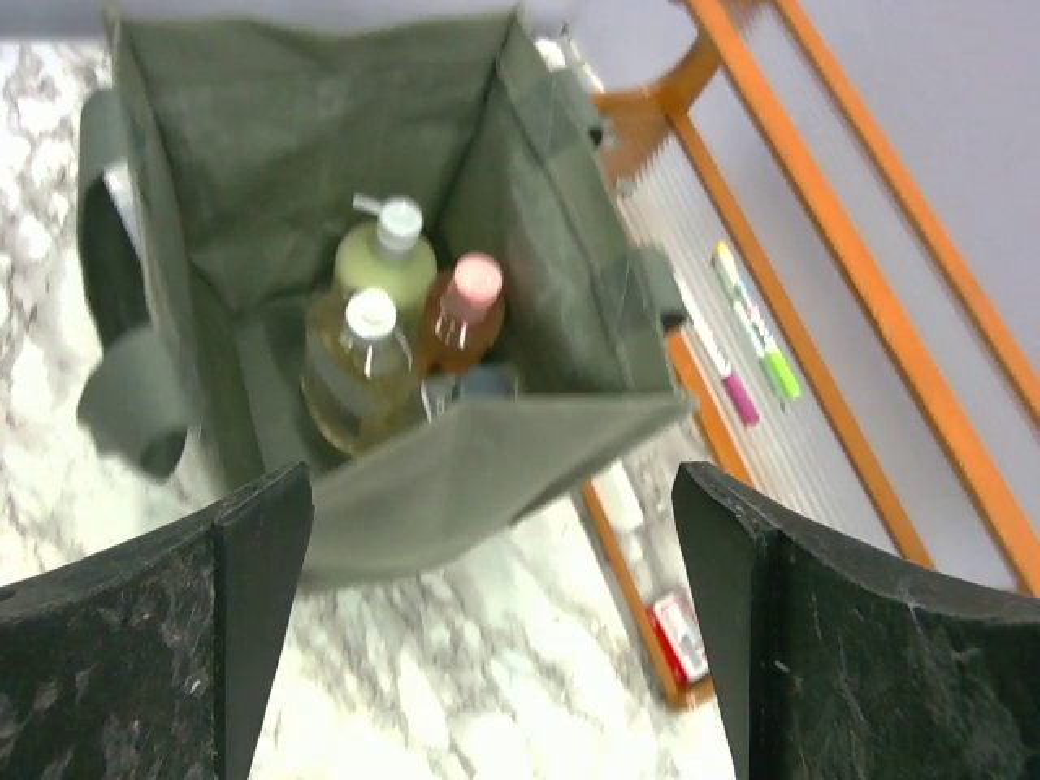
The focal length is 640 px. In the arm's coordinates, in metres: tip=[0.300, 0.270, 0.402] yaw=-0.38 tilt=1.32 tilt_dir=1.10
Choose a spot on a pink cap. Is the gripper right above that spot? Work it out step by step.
Pink cap: at (475, 288)
Spot straight below the gripper: (338, 618)
Gap right in the picture ≈ 0.045 m
Gap up in the picture ≈ 0.174 m
Picture right, in the arm's axes = (cos(yaw), sin(yaw)) = (cos(-0.38), sin(-0.38)) = (0.929, -0.371)
Picture up, in the arm's axes = (-sin(yaw), cos(yaw)) = (0.371, 0.929)
Move = gap right × picture right + gap up × picture up = 0.045 × (0.929, -0.371) + 0.174 × (0.371, 0.929) = (0.106, 0.145) m
New position = tip + move = (0.300, 0.270) + (0.106, 0.145) = (0.406, 0.415) m
Length of the move = √(0.106² + 0.145²) = 0.180 m
Lined up (within 0.02 m)? 0.180 ≥ 0.02, so no
